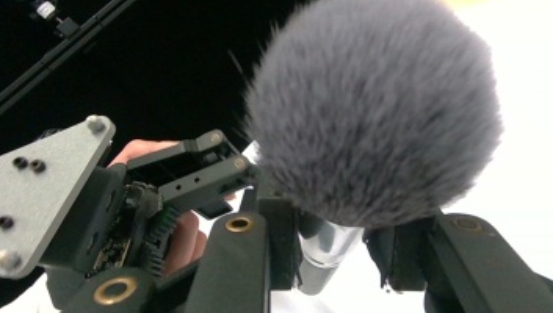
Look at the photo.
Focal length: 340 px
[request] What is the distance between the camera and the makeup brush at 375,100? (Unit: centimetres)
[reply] 4.6
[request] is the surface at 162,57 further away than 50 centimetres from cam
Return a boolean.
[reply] true
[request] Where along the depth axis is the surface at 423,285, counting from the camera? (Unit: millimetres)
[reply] 79
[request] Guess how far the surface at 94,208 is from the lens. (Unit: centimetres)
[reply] 16.6
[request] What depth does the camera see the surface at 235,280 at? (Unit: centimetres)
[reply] 5.7
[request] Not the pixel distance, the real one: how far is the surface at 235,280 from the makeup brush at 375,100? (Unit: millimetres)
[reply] 37
